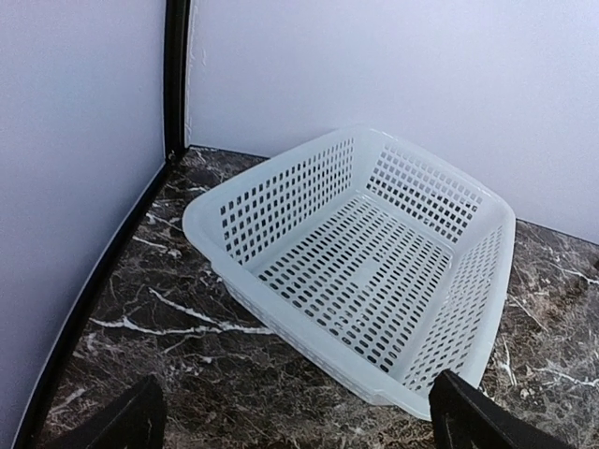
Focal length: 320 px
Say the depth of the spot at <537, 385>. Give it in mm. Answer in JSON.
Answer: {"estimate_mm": 284}
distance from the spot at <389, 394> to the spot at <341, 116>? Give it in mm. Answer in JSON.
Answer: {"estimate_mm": 440}
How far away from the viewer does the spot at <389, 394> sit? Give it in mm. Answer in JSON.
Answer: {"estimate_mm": 169}
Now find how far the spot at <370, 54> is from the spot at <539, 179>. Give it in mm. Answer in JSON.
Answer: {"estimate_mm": 441}
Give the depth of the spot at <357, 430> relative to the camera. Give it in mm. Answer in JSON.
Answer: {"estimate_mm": 240}
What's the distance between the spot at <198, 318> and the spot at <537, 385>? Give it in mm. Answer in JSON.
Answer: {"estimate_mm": 414}
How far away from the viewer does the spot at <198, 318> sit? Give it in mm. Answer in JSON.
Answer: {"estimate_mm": 299}
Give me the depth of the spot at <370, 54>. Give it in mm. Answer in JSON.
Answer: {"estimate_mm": 435}
